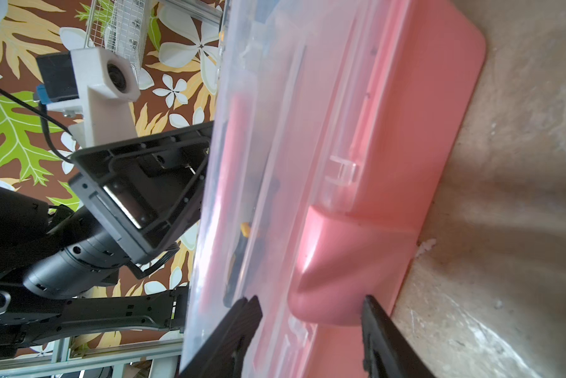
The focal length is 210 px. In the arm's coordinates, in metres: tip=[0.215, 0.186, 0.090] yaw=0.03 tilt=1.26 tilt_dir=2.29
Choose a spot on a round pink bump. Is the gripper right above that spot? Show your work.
Round pink bump: pixel (334, 263)
Going straight down, the gripper lands at: (317, 309)
Offset right in the image ≈ 0.013 m
Offset up in the image ≈ 0.019 m
Image right, in the arm's axes = (cos(yaw), sin(yaw)) = (cos(0.03), sin(0.03)) = (1.000, 0.030)
Image up, in the arm's axes = (-sin(yaw), cos(yaw)) = (-0.030, 1.000)
Move = offset right · image right + offset up · image up = 0.013 · (1.000, 0.030) + 0.019 · (-0.030, 1.000) = (0.012, 0.019) m
Goal = tip + move = (0.215, 0.186) + (0.012, 0.019) = (0.227, 0.205) m
Length of the move = √(0.012² + 0.019²) = 0.022 m
Lined up (within 0.02 m)? 0.022 ≥ 0.02, so no
